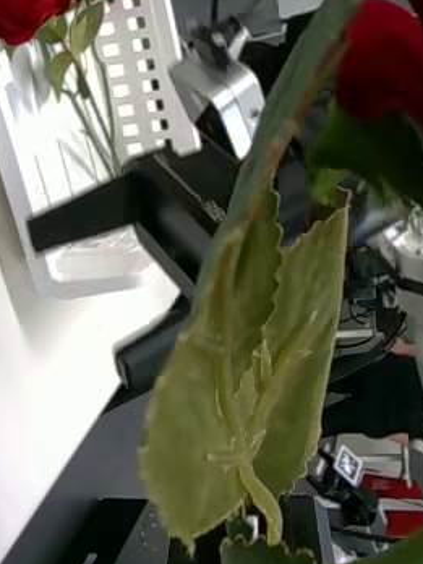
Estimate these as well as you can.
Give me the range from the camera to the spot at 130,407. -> 243.0 cm.
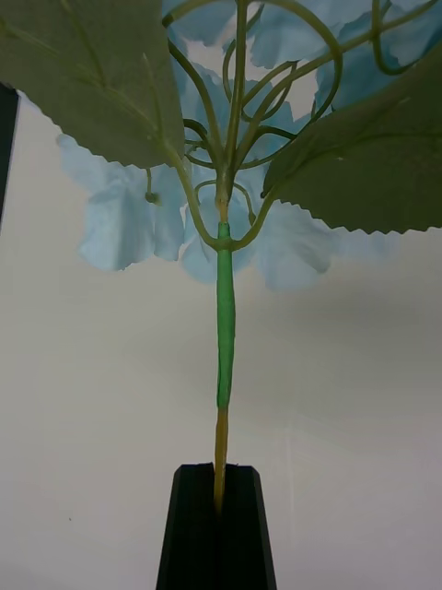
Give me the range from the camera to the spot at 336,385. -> 26.6 cm.
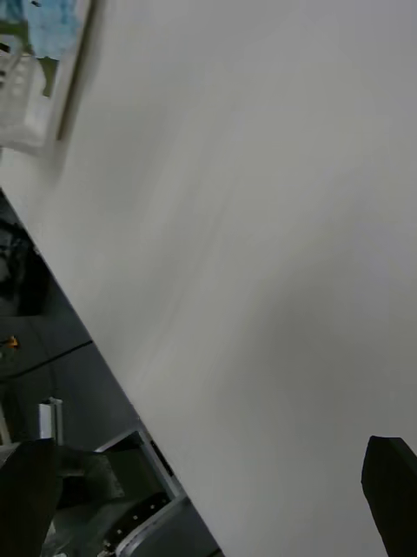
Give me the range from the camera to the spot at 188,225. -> 41.6 cm.
